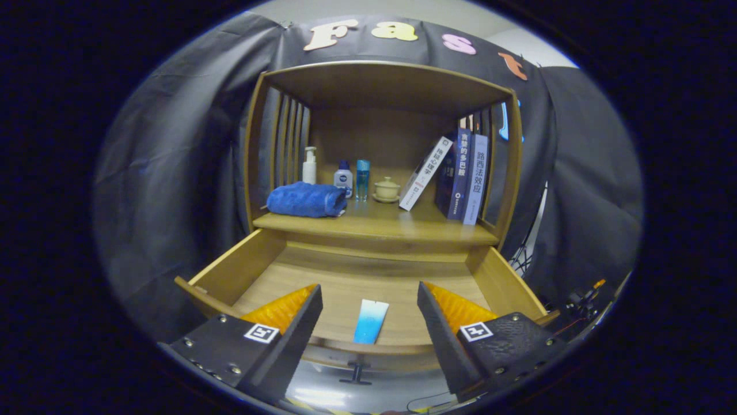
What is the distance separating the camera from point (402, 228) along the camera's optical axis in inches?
15.04

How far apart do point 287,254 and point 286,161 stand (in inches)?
11.36

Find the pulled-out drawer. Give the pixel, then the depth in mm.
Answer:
(230,268), 249 mm

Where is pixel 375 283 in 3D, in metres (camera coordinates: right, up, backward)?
(0.005, -0.166, -0.375)

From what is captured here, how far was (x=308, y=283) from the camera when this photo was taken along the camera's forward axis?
351 mm

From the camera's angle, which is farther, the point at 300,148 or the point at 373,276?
the point at 300,148

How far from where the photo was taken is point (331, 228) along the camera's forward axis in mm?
353

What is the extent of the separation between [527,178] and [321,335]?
103.6 cm

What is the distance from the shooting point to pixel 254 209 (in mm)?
345

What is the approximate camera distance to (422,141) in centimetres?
60.8

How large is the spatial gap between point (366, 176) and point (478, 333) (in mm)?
554

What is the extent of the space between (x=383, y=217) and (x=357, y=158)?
31.3cm

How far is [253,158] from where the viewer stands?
1.033 ft

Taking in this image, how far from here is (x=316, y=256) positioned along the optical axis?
457 mm

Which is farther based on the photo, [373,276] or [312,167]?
[312,167]

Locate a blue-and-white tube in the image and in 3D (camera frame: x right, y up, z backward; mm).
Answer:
(371,321), at (-3, -200, -263)

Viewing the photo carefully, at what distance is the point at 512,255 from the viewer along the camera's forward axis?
0.855m

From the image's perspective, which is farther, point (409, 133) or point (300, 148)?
point (409, 133)

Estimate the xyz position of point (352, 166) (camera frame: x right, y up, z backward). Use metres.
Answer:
(-0.071, 0.198, -0.643)
